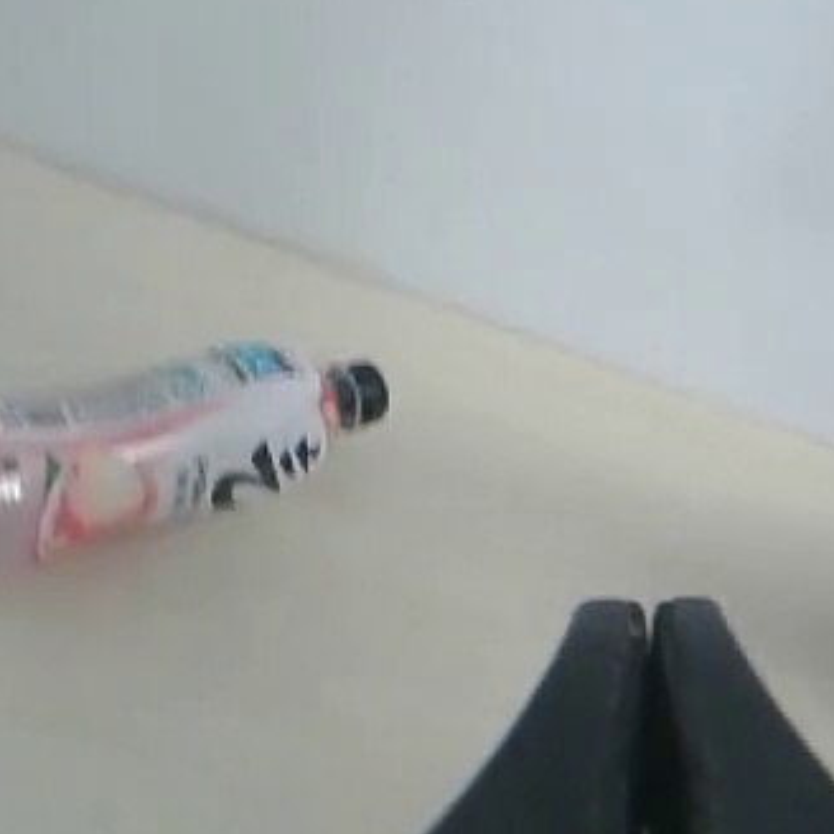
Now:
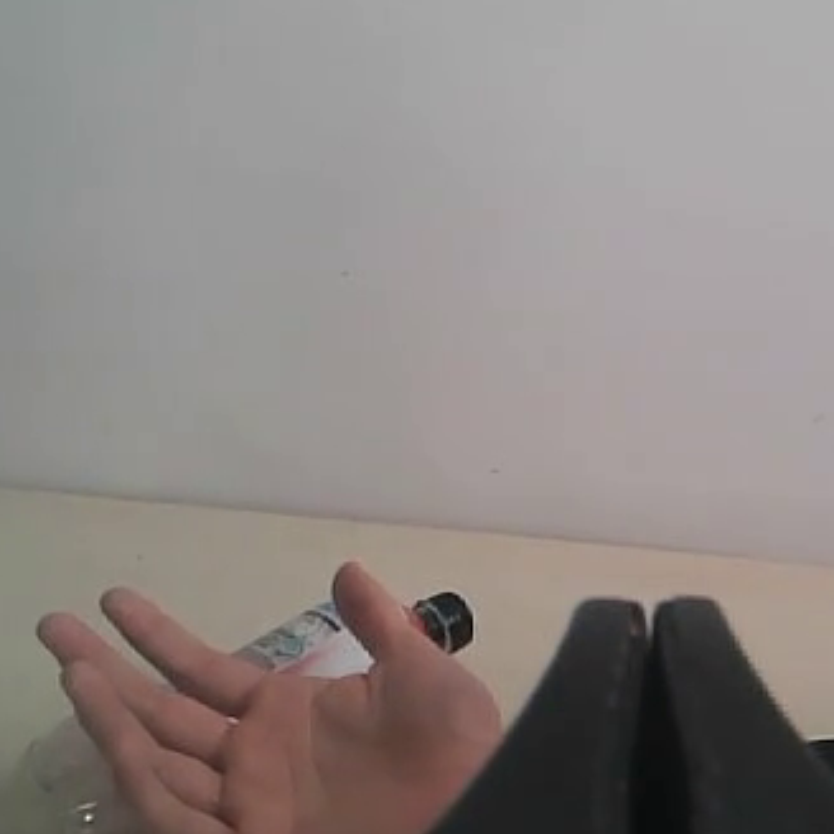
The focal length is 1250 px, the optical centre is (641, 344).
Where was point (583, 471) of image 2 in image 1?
[530, 259]
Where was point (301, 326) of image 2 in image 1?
[257, 24]
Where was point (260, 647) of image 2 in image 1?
[156, 381]
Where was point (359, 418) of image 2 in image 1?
[301, 141]
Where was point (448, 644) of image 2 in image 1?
[357, 418]
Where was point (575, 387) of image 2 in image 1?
[544, 170]
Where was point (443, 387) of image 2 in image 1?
[401, 133]
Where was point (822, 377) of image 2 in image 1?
[806, 226]
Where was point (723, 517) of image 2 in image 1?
[662, 341]
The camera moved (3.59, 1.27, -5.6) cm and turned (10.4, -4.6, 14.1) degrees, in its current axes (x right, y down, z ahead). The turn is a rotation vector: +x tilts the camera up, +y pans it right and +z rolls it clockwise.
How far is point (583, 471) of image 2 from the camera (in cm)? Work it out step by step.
Match in image 1: (530, 259)
Lens distortion: small
Without the rotation = (530, 259) rotated by (-10.4, 4.6, -14.1) degrees = (640, 502)
Shift in x = 640 - 583 = 57 px
Pixels from centre = 640 - 641 = -1 px
Depth = (focal length * move right - pixels from centre * move ahead) / shift = (1250 * 3.59 - (-1) * (-5.6)) / 57 = (4487.5 - 5.6) / 57 = 4481.9 / 57 = 78.6 cm
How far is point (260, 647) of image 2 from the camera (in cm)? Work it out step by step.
Match in image 1: (156, 381)
Lens distortion: small
Without the rotation = (156, 381) rotated by (-10.4, 4.6, -14.1) degrees = (306, 712)
Shift in y = 712 - 647 = 65 px
Pixels from centre = 712 - 344 = 368 px
Depth = (focal length * move down - pixels from centre * move ahead) / shift = (1250 * 1.27 - 368 * (-5.6)) / 65 = (1587.5 - (-2060.8)) / 65 = 3648.3 / 65 = 56.1 cm
